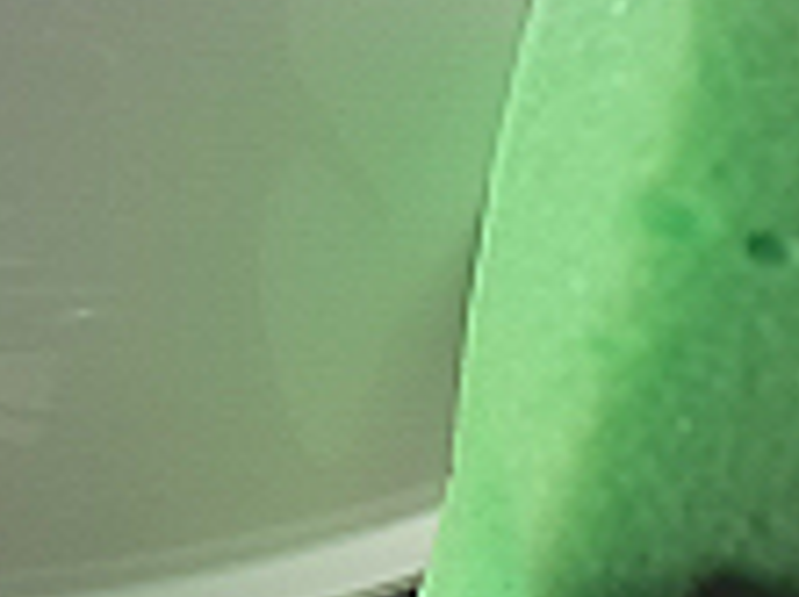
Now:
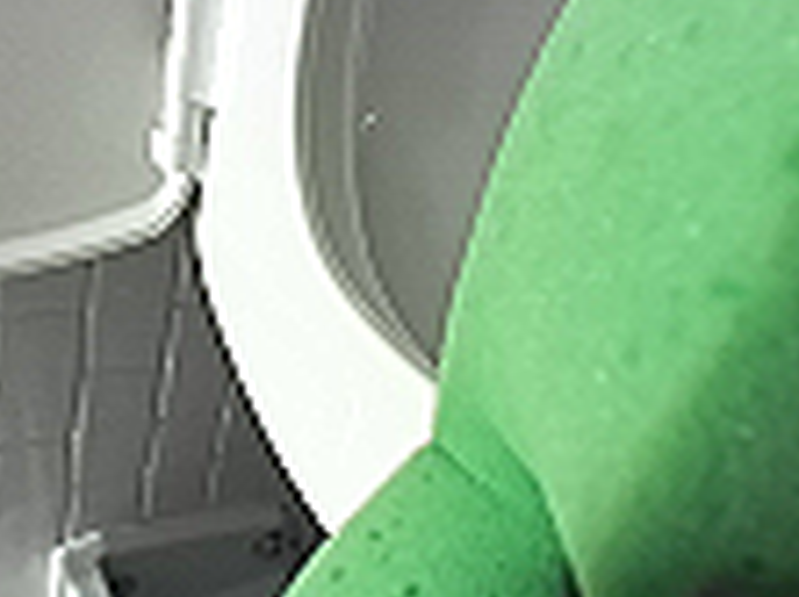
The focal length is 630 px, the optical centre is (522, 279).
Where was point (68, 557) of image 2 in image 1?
out of view
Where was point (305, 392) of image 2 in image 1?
out of view
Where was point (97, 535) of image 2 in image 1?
out of view
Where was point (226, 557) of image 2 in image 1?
out of view
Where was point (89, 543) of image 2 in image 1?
out of view
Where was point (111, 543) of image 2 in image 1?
out of view
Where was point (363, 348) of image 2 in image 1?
out of view
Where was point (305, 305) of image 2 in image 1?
out of view
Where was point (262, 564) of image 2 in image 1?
out of view
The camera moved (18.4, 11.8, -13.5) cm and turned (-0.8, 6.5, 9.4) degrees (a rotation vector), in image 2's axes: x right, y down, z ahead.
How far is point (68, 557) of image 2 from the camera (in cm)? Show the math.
Match in image 1: out of view, so can't triangulate
Depth by eye ≈ 75.2 cm
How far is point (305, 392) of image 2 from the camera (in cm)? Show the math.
Match in image 1: out of view, so can't triangulate
Depth by eye ≈ 26.7 cm
